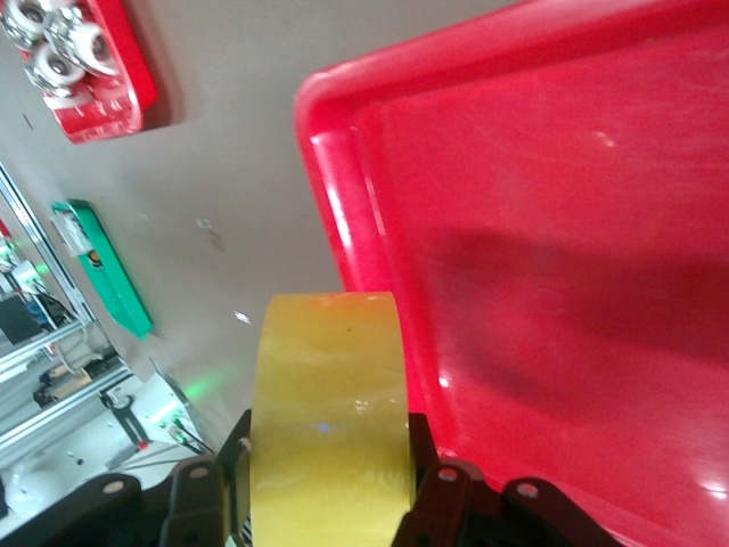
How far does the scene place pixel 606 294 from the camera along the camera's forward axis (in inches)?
8.28

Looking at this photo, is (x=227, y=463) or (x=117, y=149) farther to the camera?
(x=117, y=149)

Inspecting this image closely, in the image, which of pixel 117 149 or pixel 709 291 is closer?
pixel 709 291

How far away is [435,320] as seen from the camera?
30.7 centimetres

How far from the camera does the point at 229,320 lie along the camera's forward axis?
24.20 inches

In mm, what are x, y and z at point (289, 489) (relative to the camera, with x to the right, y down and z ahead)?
(-24, 67, 137)

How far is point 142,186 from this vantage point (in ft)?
1.949

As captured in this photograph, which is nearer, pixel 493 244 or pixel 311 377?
pixel 311 377

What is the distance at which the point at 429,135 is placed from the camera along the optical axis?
235 millimetres

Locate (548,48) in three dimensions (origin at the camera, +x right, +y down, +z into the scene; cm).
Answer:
(6.9, -8.7, 16.7)

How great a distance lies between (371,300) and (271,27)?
0.208 metres

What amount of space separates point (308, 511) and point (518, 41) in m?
0.183

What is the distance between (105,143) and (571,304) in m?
0.647

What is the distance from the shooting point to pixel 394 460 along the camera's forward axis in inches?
5.42

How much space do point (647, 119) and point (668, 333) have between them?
0.318 feet

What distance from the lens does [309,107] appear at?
0.243 meters

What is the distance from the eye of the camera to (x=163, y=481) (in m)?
0.119

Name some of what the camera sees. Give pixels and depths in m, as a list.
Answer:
- tape (330, 399): 0.147 m
